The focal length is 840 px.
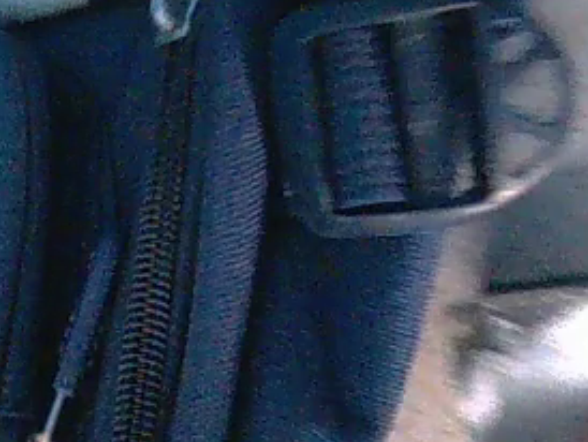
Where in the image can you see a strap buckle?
[421,114]

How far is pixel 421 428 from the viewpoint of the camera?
7.14 inches

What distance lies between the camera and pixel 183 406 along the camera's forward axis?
145mm

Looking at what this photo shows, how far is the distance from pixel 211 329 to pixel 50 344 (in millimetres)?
30

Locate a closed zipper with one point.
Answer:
[153,350]

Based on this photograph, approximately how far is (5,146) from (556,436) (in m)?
0.110

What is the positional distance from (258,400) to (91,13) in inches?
3.24

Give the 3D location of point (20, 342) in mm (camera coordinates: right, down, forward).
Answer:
(-48, 21, 142)

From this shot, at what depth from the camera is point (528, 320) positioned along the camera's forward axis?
0.160 meters

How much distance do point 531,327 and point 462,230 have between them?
2.4 centimetres

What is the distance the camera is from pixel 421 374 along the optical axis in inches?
7.11

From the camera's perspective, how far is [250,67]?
5.68 inches

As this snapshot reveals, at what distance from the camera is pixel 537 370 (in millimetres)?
158

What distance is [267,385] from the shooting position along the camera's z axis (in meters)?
0.153

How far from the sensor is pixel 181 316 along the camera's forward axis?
0.144m

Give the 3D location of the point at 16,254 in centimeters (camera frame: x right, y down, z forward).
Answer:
(-4.9, 0.6, 14.2)
